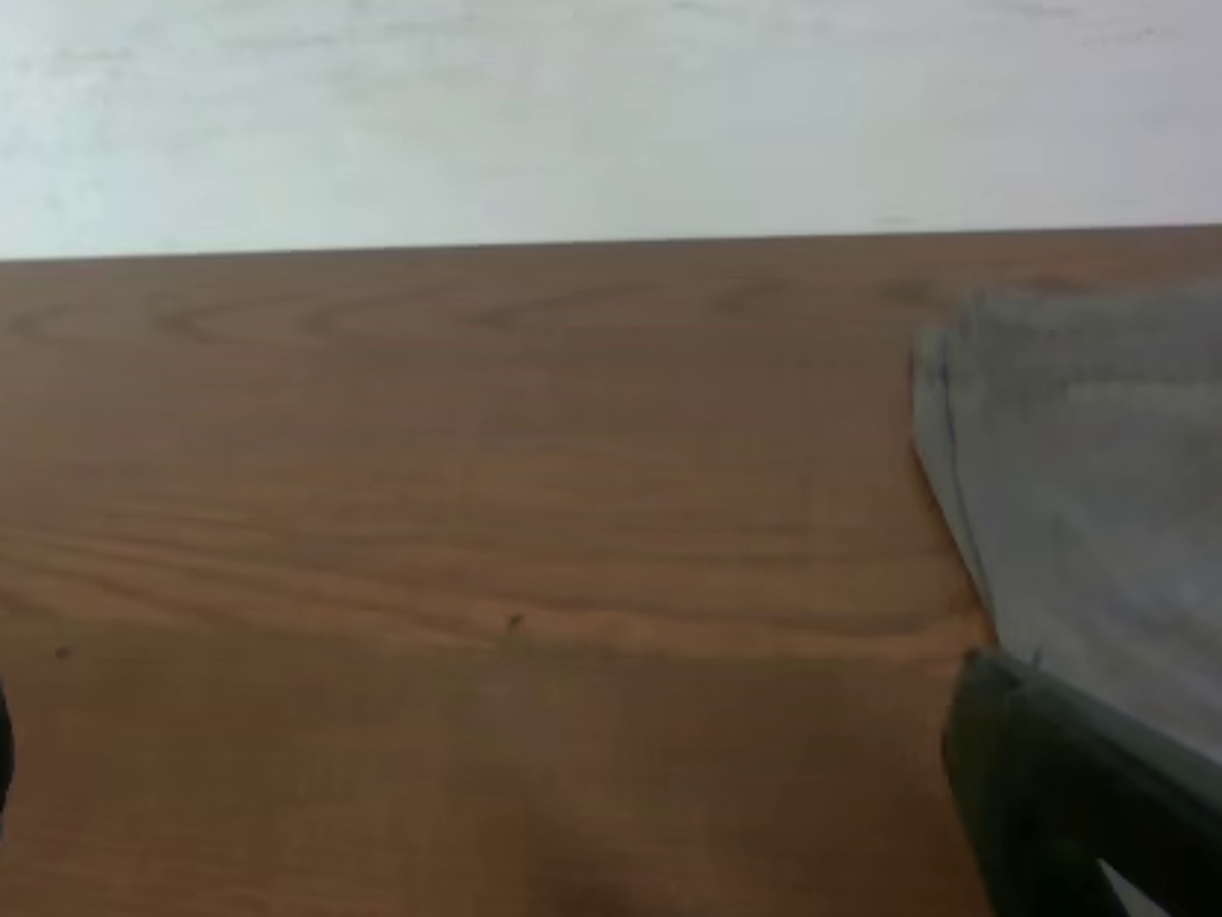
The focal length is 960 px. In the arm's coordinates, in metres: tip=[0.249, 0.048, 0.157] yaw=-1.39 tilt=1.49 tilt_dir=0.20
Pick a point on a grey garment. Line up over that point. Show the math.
Grey garment: at (1167, 430)
Going straight down, the gripper lands: below the picture
Gap right in the picture ≈ 0.255 m
Gap up in the picture ≈ 0.256 m
Picture right, in the arm's axes = (cos(yaw), sin(yaw)) = (cos(-1.39), sin(-1.39)) = (0.180, -0.984)
Picture up, in the arm's axes = (-sin(yaw), cos(yaw)) = (0.984, 0.180)
Move = gap right · picture right + gap up · picture up = 0.255 · (0.180, -0.984) + 0.256 · (0.984, 0.180) = (0.298, -0.205) m
New position = tip + move = (0.249, 0.048) + (0.298, -0.205) = (0.547, -0.157) m
Distance to move = √(0.298² + (-0.205)²) = 0.362 m
Already lined up (within 0.02 m)? 0.362 ≥ 0.02, so no
